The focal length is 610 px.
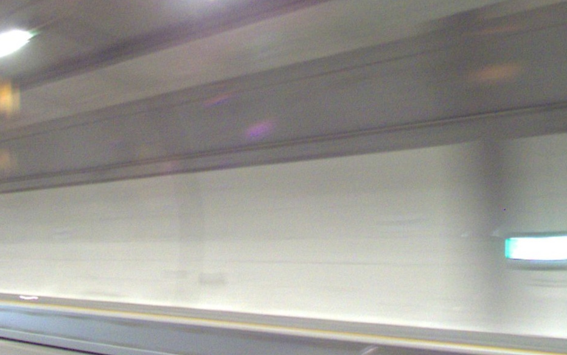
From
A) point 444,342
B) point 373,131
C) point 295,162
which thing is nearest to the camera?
point 444,342

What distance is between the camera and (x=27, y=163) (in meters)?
16.4

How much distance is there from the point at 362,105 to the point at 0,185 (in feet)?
39.0

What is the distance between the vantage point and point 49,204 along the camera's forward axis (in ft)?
53.9

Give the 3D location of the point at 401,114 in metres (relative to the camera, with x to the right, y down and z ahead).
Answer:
(1.93, -1.00, 10.50)

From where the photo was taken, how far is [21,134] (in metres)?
15.8

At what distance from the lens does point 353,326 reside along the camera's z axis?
1013 centimetres

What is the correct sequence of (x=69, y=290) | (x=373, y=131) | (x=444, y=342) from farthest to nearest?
1. (x=69, y=290)
2. (x=373, y=131)
3. (x=444, y=342)

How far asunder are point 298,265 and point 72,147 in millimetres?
6956

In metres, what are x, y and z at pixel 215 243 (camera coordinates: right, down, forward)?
(-1.51, 1.41, 13.15)

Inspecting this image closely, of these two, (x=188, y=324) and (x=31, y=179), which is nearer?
(x=188, y=324)

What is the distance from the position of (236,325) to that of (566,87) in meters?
6.32

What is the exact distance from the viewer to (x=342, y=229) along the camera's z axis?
11.5 m

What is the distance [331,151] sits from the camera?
37.5 ft

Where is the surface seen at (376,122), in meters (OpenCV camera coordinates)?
(1.56, -0.90, 10.79)

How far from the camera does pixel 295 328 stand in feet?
33.9

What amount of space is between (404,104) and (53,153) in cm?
958

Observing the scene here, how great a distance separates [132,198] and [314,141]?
531cm

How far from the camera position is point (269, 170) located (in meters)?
12.2

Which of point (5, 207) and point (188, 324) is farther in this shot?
point (5, 207)

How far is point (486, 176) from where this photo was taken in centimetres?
1004

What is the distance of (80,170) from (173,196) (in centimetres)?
312
